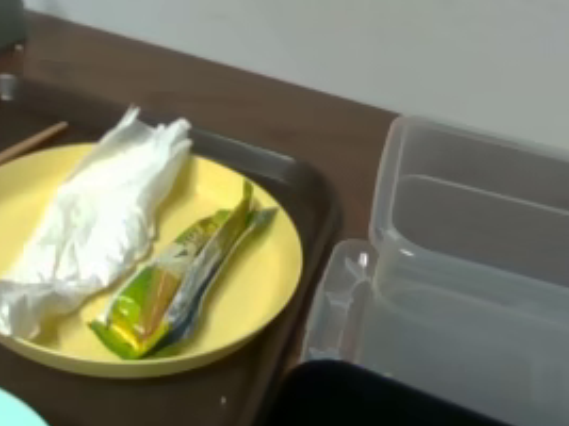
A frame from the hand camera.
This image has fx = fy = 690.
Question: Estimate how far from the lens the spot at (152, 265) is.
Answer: about 14.0 inches

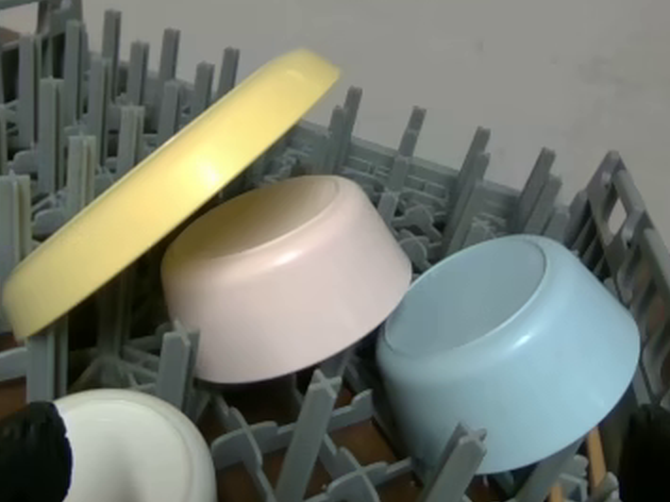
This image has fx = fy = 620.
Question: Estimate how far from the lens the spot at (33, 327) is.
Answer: about 8.6 inches

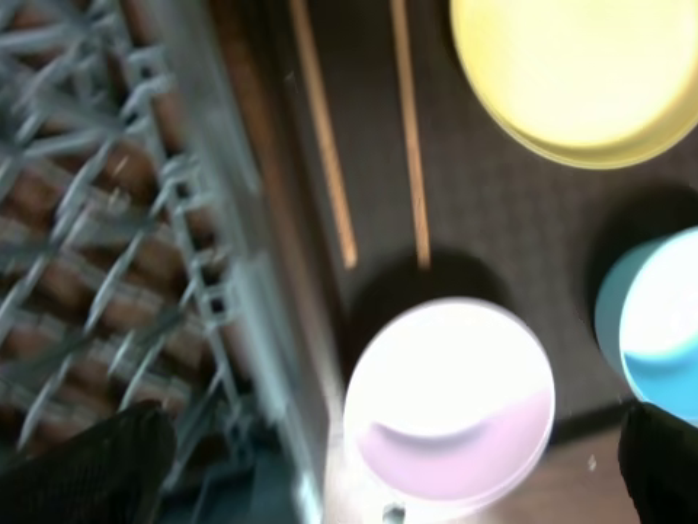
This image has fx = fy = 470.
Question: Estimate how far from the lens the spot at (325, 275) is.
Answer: about 11.3 inches

